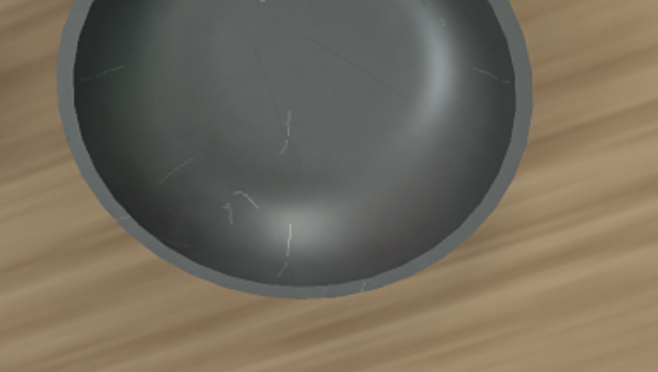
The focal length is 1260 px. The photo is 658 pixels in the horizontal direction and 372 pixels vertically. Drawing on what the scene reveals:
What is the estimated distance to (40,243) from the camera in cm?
27.0

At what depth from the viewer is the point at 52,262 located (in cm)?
27.3

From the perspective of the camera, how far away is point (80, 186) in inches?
10.34

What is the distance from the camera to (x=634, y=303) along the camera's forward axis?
0.892 feet

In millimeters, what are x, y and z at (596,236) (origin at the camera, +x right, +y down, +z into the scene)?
(56, 11, 263)

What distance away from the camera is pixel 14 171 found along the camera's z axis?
26.1 cm

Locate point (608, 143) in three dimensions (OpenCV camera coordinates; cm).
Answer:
(5.6, -0.8, 25.2)

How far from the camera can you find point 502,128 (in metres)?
0.230

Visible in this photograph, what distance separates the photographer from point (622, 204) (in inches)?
10.20

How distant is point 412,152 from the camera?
0.247 meters
